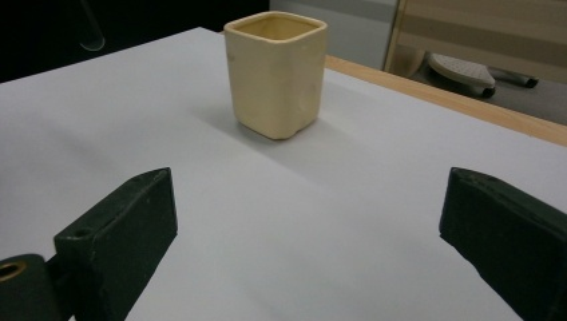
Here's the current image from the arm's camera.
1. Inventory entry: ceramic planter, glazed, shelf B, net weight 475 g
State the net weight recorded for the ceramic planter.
475 g
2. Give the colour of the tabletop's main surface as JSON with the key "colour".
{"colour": "white"}
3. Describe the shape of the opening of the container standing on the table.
square with rounded corners
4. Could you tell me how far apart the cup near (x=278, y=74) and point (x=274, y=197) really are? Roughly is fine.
about 110 mm
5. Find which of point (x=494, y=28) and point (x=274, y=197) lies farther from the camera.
point (x=494, y=28)
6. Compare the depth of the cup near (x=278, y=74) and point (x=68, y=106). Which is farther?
point (x=68, y=106)
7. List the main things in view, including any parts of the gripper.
cream pot, white tabletop, dark gripper fingers, chair base
